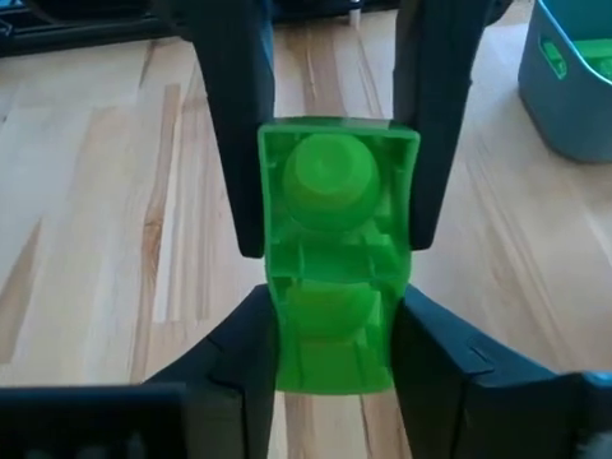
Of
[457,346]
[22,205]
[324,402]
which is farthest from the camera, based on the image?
[22,205]

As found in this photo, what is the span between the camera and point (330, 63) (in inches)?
16.20

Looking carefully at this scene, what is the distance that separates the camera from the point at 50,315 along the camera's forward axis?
28.2 centimetres

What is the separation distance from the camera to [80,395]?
35 millimetres

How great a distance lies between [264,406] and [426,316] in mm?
40

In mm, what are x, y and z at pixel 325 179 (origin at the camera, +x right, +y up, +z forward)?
(4, 10, 85)

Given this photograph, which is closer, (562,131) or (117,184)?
(562,131)

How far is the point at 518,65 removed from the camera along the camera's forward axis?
0.393 metres

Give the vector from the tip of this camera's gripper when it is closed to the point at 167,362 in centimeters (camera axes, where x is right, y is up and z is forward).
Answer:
(-9.5, -6.7, 15.1)

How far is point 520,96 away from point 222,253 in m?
0.294

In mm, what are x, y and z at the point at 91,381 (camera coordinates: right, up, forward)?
(-137, -97, 256)

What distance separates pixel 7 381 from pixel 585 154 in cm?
44.1

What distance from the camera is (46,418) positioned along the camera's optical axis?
0.115 ft

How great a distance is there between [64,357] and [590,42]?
47.6 centimetres

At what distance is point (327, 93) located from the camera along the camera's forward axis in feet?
1.273

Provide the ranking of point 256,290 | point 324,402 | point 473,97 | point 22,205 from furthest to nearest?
point 473,97 → point 22,205 → point 324,402 → point 256,290

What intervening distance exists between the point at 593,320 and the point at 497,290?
5.8 centimetres

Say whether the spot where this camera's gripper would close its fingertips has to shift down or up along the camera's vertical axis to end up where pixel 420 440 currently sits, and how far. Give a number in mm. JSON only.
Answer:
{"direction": "down", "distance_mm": 22}

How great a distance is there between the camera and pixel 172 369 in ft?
0.210

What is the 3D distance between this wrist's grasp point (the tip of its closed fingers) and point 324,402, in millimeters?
159

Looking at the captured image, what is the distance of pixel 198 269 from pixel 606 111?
11.75 inches

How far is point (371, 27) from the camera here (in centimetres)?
44.0

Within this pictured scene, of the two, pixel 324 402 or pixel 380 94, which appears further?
pixel 380 94

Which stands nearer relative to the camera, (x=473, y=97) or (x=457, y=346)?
(x=457, y=346)

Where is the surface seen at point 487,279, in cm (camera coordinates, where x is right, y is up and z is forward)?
(12.2, -3.4, 28.0)

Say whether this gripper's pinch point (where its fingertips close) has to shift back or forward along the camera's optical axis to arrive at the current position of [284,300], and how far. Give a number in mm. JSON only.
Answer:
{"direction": "back", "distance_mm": 19}

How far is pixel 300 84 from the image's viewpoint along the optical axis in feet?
1.303
